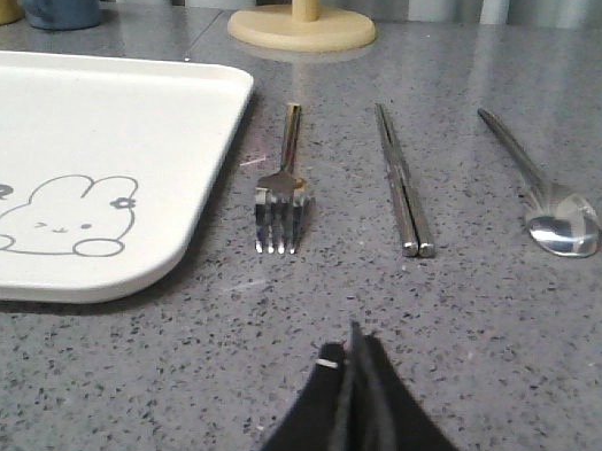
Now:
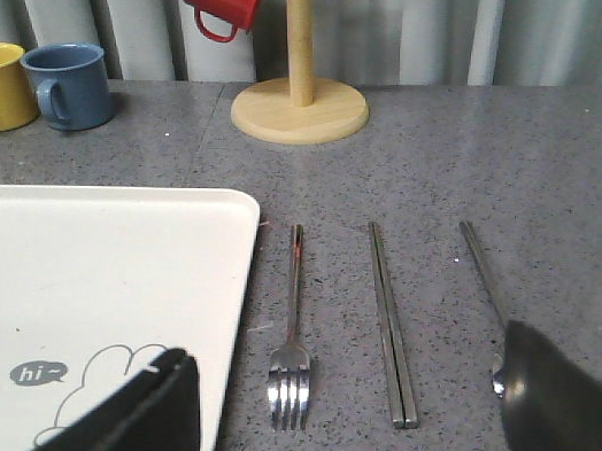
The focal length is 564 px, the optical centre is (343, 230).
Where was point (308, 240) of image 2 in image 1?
[307, 114]
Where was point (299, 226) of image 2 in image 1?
[296, 103]
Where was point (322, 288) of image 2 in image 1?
[321, 149]
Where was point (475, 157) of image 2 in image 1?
[491, 69]
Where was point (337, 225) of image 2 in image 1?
[340, 106]
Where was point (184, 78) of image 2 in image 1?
[180, 4]
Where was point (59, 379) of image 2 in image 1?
[1, 197]
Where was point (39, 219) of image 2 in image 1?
[5, 83]
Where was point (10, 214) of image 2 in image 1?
out of view
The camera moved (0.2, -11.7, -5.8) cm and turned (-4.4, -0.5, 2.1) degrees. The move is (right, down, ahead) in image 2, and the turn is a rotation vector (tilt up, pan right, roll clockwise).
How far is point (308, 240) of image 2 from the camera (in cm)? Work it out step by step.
In image 1: (307, 114)
Lens distortion: small
With the camera's turn undone = (307, 114) rotated by (4.4, 0.5, -2.1) degrees = (306, 69)
Disparity in y = 69 − 240 = -171 px
Pixels from centre = 69 − 230 = -161 px
Depth = (focal length × move down − pixels from centre × move ahead) / disparity = (564 × (-11.7) − (-161) × (-5.8)) / (-171) = (-6598.8 − 933.8) / (-171) = -7532.6 / (-171) = 44.1 cm
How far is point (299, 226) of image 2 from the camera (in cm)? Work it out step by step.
In image 1: (296, 103)
Lens distortion: small
With the camera's turn undone = (296, 103) rotated by (4.4, 0.5, -2.1) degrees = (295, 58)
Disparity in y = 58 − 226 = -168 px
Pixels from centre = 58 − 230 = -172 px
Depth = (focal length × move down − pixels from centre × move ahead) / disparity = (564 × (-11.7) − (-172) × (-5.8)) / (-168) = (-6598.8 − 997.6) / (-168) = -7596.4 / (-168) = 45.2 cm
